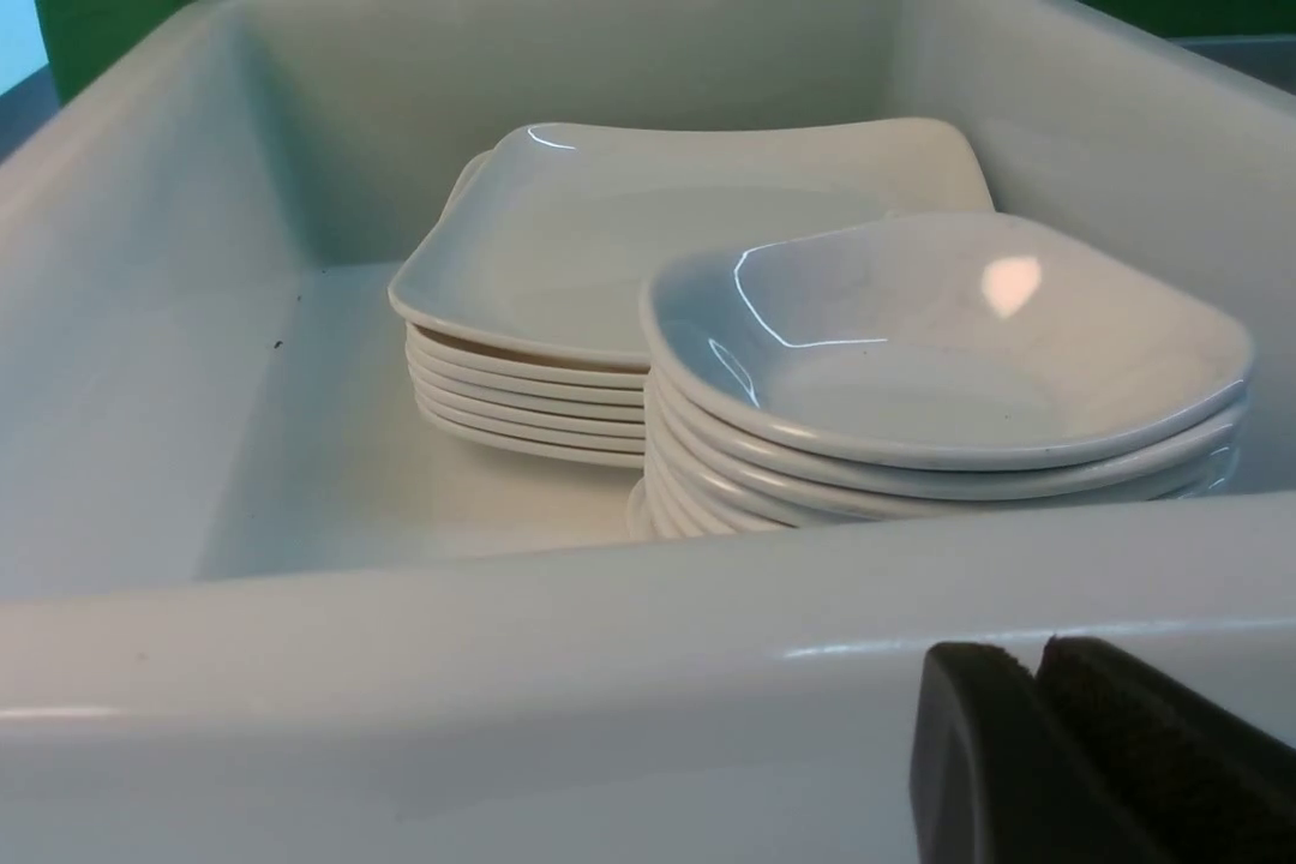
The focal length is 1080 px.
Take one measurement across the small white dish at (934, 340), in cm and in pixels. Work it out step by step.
Physical span ≈ 12.7 cm
Edge pixels: (649, 342), (1251, 342)
Apparent span = 1251 - 649 = 602 px
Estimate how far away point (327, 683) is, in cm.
14.2
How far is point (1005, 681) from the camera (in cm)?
10.4
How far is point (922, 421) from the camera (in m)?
0.264
